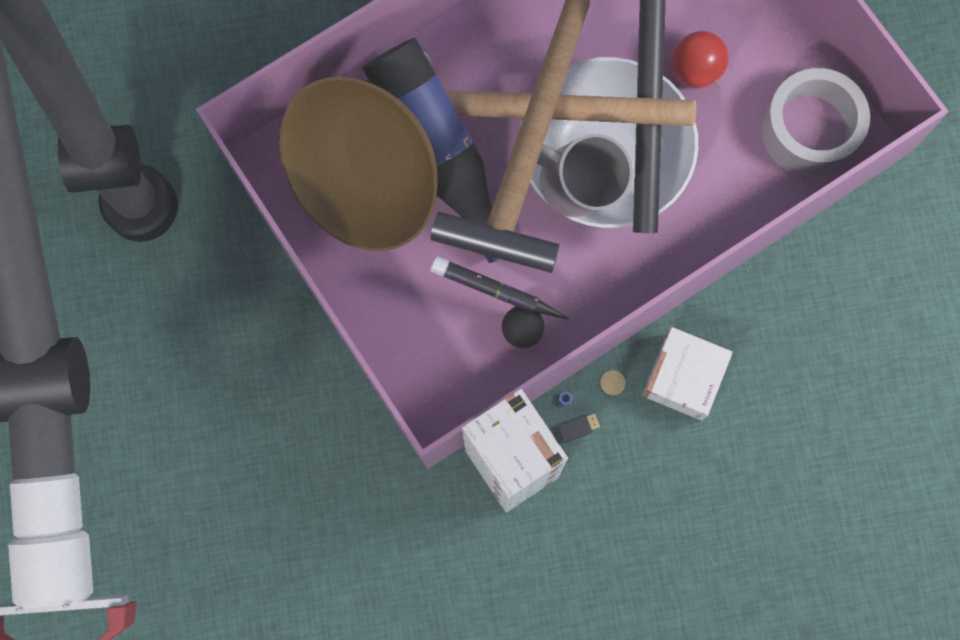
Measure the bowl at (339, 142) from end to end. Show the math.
Physical size ≈ 17.6 cm
Opposite edges: (294, 97), (423, 227)
Apparent size = √((423 − 294)² + (227 − 97)²) = 183 px
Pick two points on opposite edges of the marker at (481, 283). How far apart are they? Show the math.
Physical size ≈ 14.4 cm
Opposite edges: (433, 263), (568, 319)
Apparent size = √((568 − 433)² + (319 − 263)²) = 146 px
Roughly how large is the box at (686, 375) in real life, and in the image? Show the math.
Physical size ≈ 7.3 cm
Opposite edges: (673, 408), (701, 339)
Apparent size = √((701 − 673)² + (408 − 339)²) = 74 px
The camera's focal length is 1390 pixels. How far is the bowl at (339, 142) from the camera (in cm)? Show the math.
Distance = focal length × physical size / apparent size = 1390 × 17.6 / 183 = 133.7 cm
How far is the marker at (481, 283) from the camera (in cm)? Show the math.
Distance = focal length × physical size / apparent size = 1390 × 14.4 / 146 = 137.1 cm
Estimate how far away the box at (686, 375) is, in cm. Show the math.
Distance = focal length × physical size / apparent size = 1390 × 7.3 / 74 = 137.1 cm
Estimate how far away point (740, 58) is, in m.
1.467
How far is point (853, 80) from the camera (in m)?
1.461
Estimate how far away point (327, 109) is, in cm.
136.1
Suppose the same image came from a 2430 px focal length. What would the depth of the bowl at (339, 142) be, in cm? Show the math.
Distance = focal length × physical size / apparent size = 2430 × 17.6 / 183 = 233.7 cm
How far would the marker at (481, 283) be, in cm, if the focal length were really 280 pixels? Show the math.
Distance = focal length × physical size / apparent size = 280 × 14.4 / 146 = 27.6 cm
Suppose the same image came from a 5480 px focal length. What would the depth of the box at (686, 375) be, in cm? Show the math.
Distance = focal length × physical size / apparent size = 5480 × 7.3 / 74 = 540.6 cm
